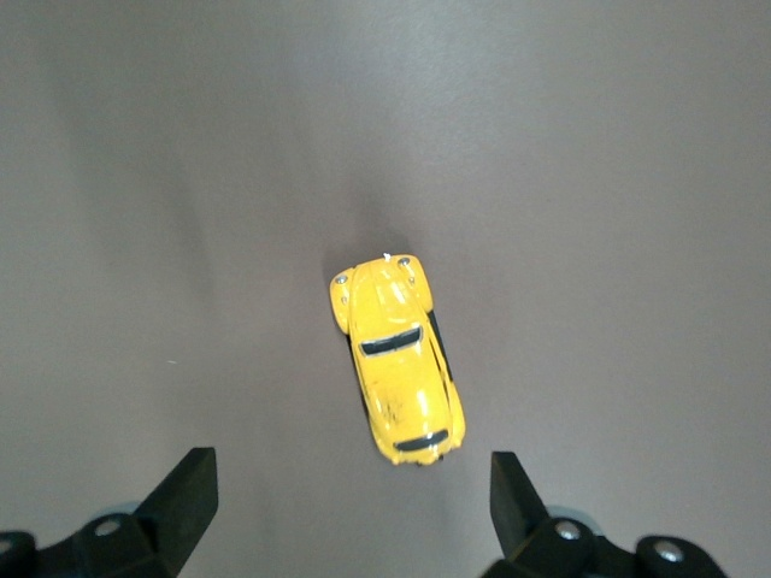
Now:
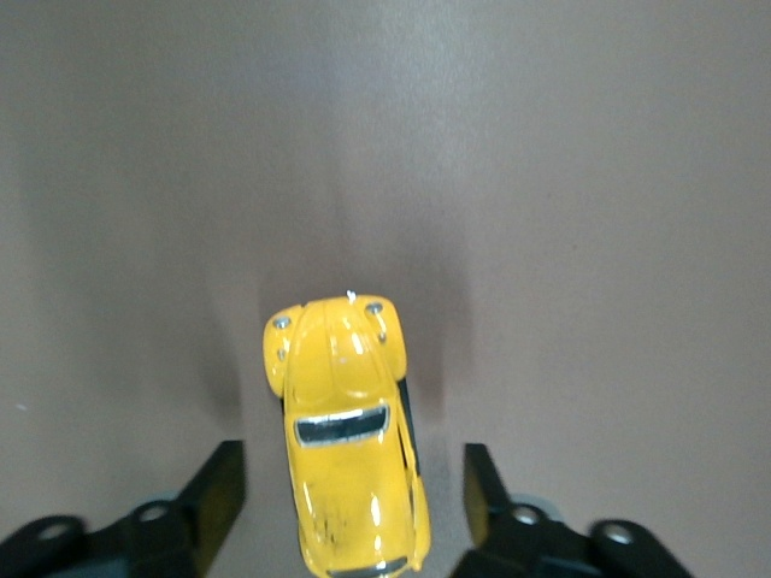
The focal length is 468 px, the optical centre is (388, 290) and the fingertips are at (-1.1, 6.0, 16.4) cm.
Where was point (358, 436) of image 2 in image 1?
[403, 347]
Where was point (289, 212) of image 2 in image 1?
[336, 203]
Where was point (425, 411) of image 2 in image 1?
[451, 335]
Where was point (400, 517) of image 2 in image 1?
[439, 401]
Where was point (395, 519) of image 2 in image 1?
[435, 403]
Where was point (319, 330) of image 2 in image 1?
[368, 281]
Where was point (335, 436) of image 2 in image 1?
[387, 348]
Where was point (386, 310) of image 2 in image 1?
[412, 262]
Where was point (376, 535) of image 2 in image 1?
[423, 414]
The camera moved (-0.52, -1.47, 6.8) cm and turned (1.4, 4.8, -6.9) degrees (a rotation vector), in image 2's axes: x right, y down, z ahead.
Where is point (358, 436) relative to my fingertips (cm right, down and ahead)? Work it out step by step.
Same point in image 1: (403, 347)
Lens distortion: small
With the camera's turn undone = (403, 347) rotated by (-1.4, -4.8, 6.9) degrees = (356, 358)
Disparity in y = 358 − 436 = -78 px
Pixels from centre = 358 − 290 = 68 px
Depth = (focal length × move down − pixels from centre × move ahead) ÷ disparity = (468 × (-1.47) − 68 × 6.8) ÷ (-78) = (-687.96 − 462.4) ÷ (-78) = -1150.36 ÷ (-78) = 14.7 cm
Right of the camera = (x − centre x) × depth ÷ focal length = (358 − 388) × 14.7 ÷ 468 = -0.9 cm
Down from the camera = (y − centre y) × depth ÷ focal length = (436 − 290) × 14.7 ÷ 468 = 4.6 cm
From the fingertips = (right, down, depth) − fingertips = (-0.9, 4.6, 14.7) − (-1.1, 6.0, 16.4) = (0.2, -1.4, -1.7) cm
Between the fingers? maybe
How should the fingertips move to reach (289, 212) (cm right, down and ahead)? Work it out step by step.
Same point in image 1: (336, 203)
Lens distortion: small
With the camera's turn undone = (336, 203) rotated by (-1.4, -4.8, 6.9) degrees = (307, 206)
Disparity in x = 307 − 289 = 18 px
Pixels from centre = 307 − 388 = -81 px
Depth = (focal length × move right − pixels from centre × move ahead) ÷ disparity = (468 × (-0.52) − (-81) × 6.8) ÷ 18 = (-243.36 − (-550.8)) ÷ 18 = 307.44 ÷ 18 = 17.1 cm
Right of the camera = (x − centre x) × depth ÷ focal length = (289 − 388) × 17.1 ÷ 468 = -3.6 cm
Down from the camera = (y − centre y) × depth ÷ focal length = (212 − 290) × 17.1 ÷ 468 = -2.9 cm
From the fingertips = (right, down, depth) − fingertips = (-3.6, -2.9, 17.1) − (-1.1, 6.0, 16.4) = (-2.5, -8.9, 0.7) cm
Between the fingers? no
